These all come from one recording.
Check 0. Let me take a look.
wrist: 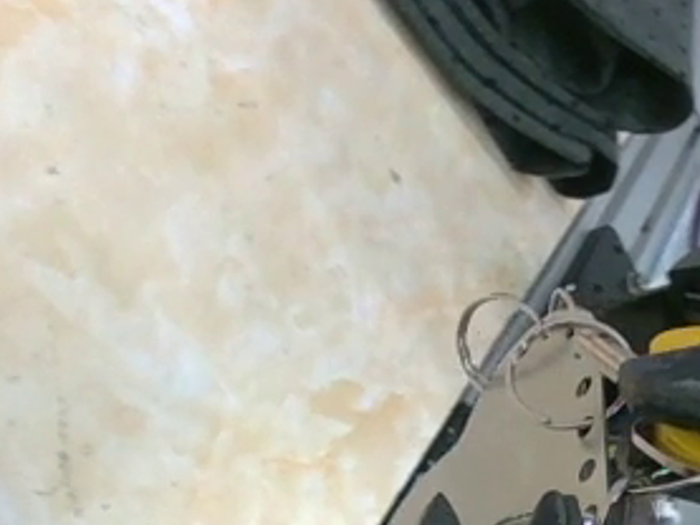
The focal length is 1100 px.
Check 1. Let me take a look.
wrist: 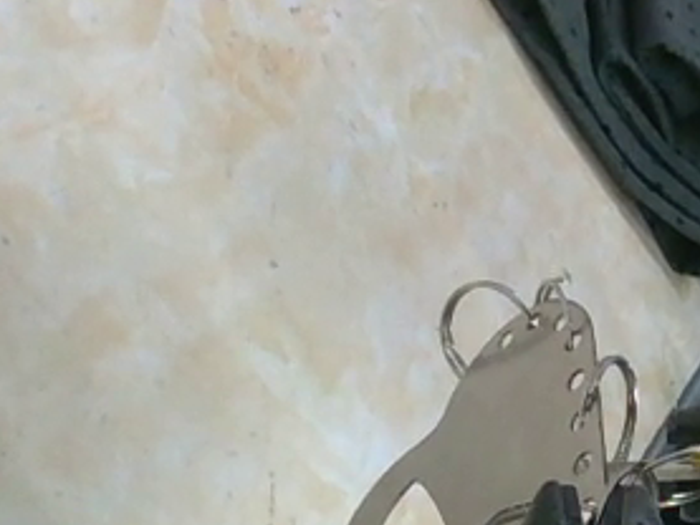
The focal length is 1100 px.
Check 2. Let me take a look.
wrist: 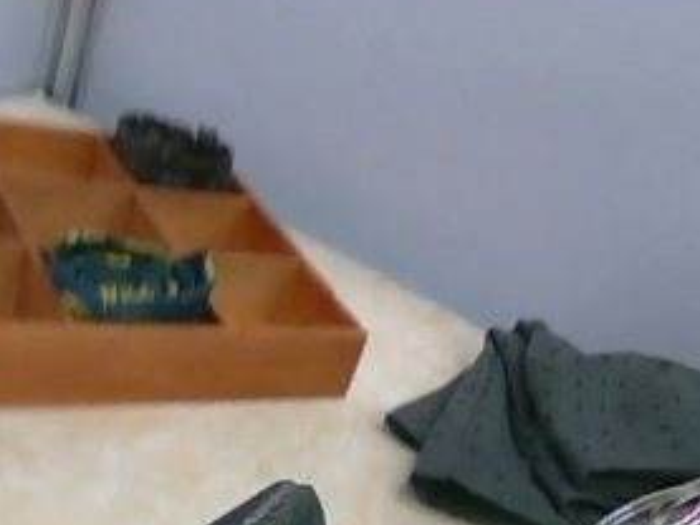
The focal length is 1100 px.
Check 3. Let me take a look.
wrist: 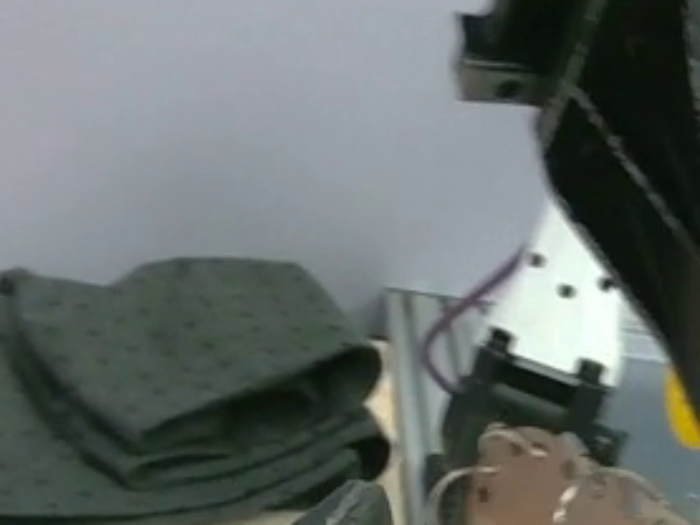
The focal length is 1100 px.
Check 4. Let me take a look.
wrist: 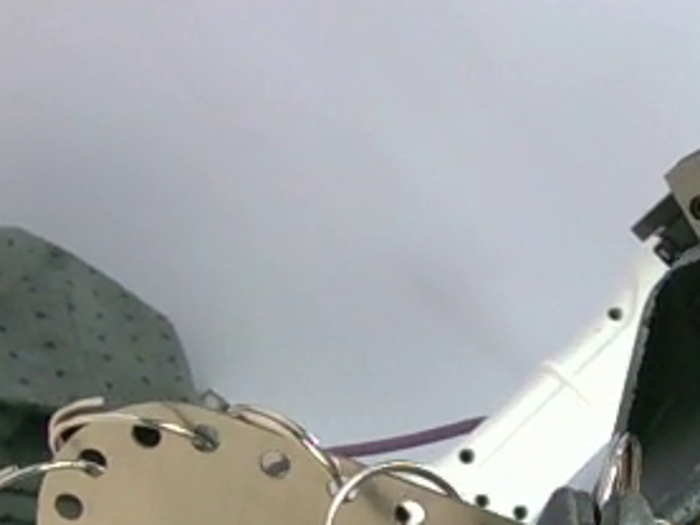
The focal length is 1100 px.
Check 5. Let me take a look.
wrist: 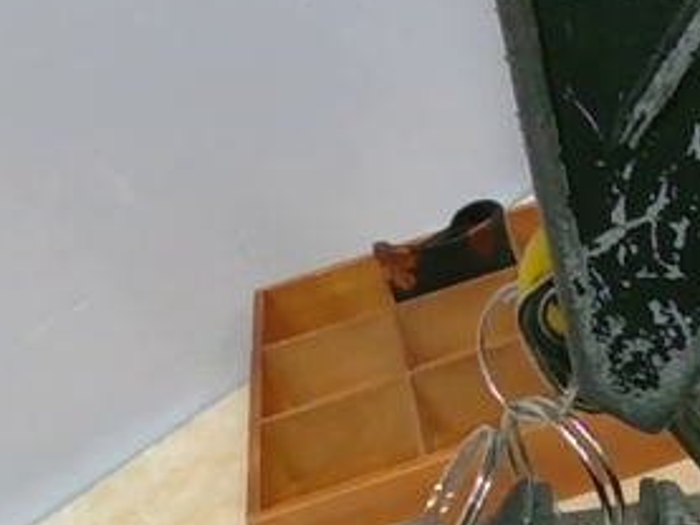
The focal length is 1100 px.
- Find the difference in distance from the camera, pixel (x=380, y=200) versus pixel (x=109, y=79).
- Around 129 mm, I think.
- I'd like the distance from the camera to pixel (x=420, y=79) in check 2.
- Roughly 884 mm from the viewpoint.
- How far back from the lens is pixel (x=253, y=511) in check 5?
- Approximately 540 mm.
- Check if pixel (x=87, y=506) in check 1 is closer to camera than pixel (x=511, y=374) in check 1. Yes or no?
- no
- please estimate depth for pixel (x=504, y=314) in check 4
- It's about 789 mm away.
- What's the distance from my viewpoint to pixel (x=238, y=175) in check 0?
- Approximately 387 mm.
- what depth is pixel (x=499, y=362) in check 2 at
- Pixel (x=499, y=362) in check 2 sits about 748 mm away.
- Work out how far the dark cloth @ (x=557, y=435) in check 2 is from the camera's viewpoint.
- That's 658 mm.
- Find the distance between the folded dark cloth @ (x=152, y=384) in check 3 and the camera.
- The folded dark cloth @ (x=152, y=384) in check 3 sits about 649 mm away.
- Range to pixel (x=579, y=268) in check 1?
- 464 mm from the camera.
